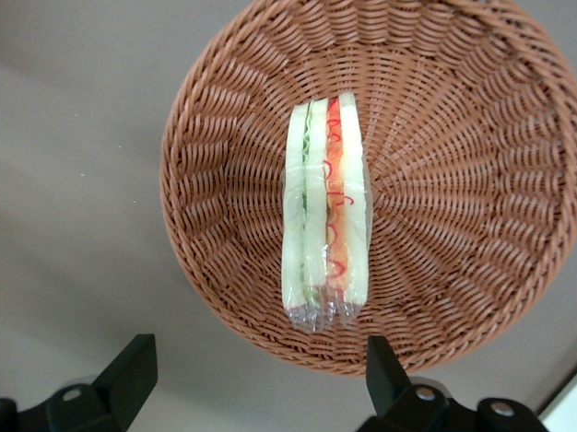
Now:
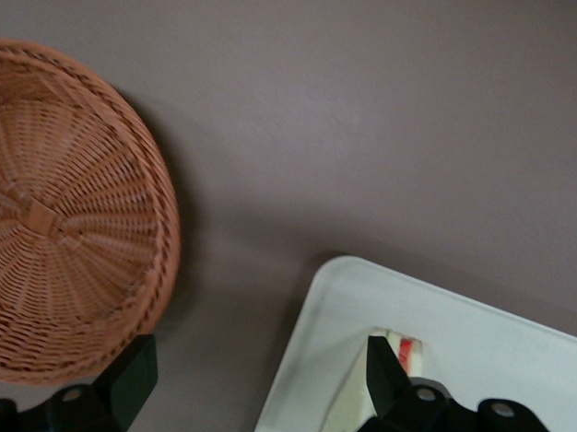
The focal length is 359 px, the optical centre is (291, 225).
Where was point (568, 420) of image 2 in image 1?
out of view
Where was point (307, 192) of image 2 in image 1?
out of view
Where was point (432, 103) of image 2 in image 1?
out of view
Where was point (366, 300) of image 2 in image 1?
out of view
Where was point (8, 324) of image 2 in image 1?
hidden
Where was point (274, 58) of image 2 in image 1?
out of view
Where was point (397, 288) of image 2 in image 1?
out of view
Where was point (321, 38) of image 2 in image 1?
out of view
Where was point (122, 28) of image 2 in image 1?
out of view
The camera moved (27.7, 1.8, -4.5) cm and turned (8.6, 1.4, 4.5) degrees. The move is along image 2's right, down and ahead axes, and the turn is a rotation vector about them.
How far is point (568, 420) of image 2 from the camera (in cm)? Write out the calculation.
Match in image 1: out of view, so can't triangulate
Estimated depth ~ 34.7 cm
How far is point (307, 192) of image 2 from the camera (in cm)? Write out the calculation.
Match in image 1: out of view, so can't triangulate
Estimated depth ~ 33.2 cm
